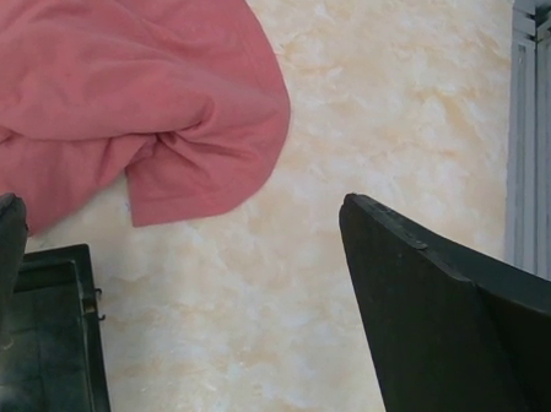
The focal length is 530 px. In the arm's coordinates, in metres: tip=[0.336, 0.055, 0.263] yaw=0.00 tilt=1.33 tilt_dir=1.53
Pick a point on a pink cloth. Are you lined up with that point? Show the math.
Pink cloth: pixel (90, 69)
Spot straight below the gripper: (123, 316)
Offset right in the image ≈ -0.038 m
Offset up in the image ≈ 0.156 m
Image right, in the arm's axes = (cos(yaw), sin(yaw)) = (cos(0.00), sin(0.00)) = (1.000, 0.000)
Image up, in the arm's axes = (-sin(yaw), cos(yaw)) = (0.000, 1.000)
Move = offset right × image right + offset up × image up = -0.038 × (1.000, 0.000) + 0.156 × (0.000, 1.000) = (-0.038, 0.156) m
New position = tip + move = (0.336, 0.055) + (-0.038, 0.156) = (0.298, 0.211) m
Distance to move = √((-0.038)² + 0.156²) = 0.161 m
Lined up (within 0.02 m)? 0.161 ≥ 0.02, so no
